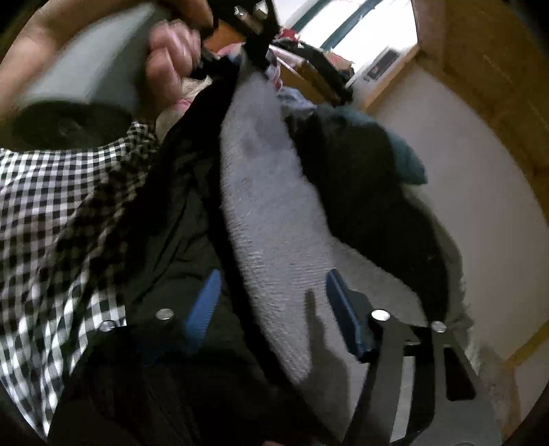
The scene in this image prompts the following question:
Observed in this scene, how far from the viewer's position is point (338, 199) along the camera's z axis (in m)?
0.312

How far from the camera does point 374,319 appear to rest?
7.1cm

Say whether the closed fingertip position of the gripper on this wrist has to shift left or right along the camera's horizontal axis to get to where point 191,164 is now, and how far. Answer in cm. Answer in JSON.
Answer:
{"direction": "left", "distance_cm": 6.7}

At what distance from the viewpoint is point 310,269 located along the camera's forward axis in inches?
5.56

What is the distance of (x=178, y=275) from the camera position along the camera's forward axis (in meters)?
0.114

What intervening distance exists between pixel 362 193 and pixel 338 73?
2.420ft

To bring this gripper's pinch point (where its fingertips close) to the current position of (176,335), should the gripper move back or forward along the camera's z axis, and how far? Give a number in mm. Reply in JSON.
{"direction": "back", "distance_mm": 67}

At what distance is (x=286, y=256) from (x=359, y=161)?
11.27 inches

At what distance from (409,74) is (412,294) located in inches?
49.04

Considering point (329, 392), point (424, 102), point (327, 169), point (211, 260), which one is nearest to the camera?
point (329, 392)

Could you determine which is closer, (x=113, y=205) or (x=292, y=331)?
(x=292, y=331)

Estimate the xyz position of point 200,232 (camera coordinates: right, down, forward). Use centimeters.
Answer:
(-5.0, 0.7, 14.1)

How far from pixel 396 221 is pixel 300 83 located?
491mm

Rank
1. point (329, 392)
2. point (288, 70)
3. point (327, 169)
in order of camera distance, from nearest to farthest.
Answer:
point (329, 392) → point (327, 169) → point (288, 70)

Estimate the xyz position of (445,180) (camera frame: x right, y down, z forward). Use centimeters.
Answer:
(86.5, -20.9, 78.3)

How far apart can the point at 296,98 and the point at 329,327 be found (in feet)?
1.616

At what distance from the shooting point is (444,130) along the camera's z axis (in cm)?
74.4

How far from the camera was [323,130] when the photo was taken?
1.232 feet

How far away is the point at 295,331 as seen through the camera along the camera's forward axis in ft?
0.341

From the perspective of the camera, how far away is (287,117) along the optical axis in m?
0.379

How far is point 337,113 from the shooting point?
0.411 metres

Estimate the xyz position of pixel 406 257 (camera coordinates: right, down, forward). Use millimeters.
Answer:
(224, 58, 304)

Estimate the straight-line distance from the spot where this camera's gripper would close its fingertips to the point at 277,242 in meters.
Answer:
0.025

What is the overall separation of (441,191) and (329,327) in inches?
42.67

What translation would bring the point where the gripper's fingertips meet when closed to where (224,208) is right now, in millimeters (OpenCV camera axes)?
(-31, -46, 1)

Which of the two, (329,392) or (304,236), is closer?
(329,392)

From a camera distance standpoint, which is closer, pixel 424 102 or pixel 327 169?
pixel 327 169
